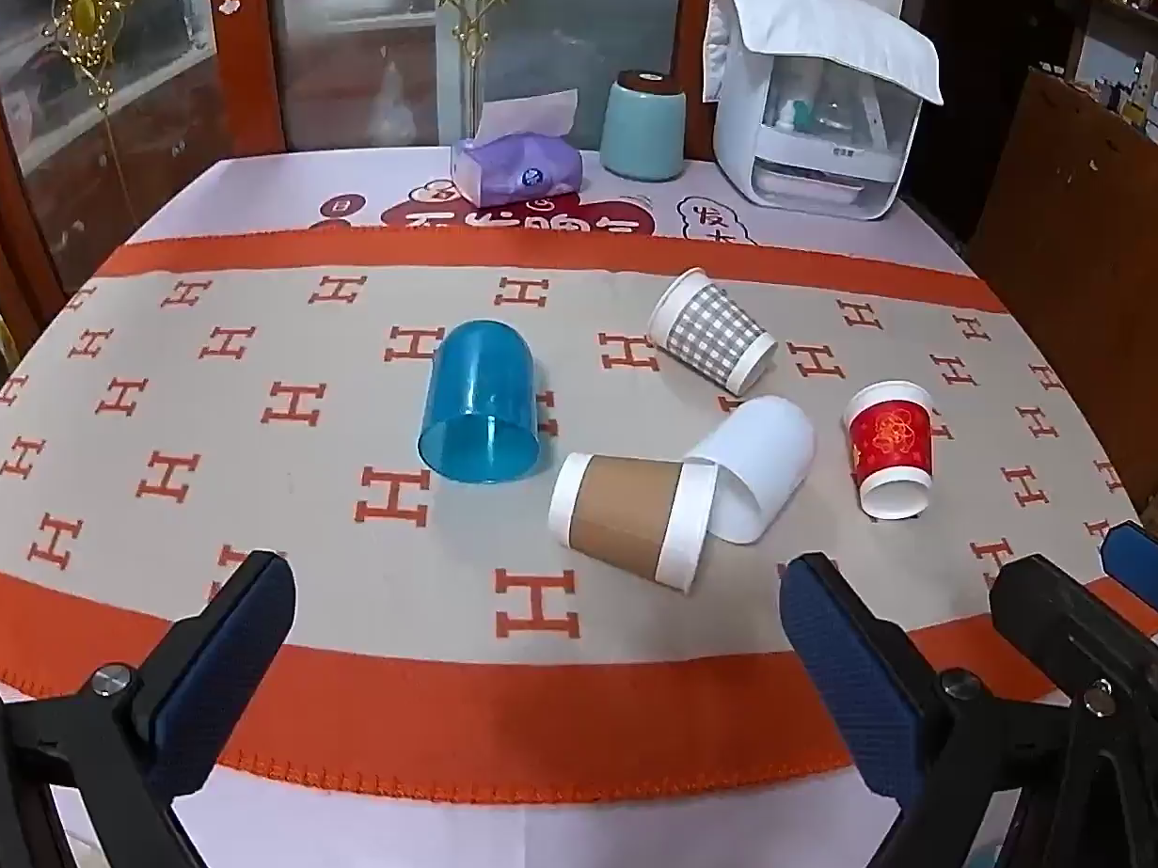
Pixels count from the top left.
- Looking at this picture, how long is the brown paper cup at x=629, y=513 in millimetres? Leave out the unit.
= 83
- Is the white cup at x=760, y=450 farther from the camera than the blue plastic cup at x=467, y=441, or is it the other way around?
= blue plastic cup
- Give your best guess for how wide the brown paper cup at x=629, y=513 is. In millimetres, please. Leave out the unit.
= 59
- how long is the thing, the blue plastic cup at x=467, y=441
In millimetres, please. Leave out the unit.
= 110
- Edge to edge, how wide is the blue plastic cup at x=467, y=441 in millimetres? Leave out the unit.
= 67
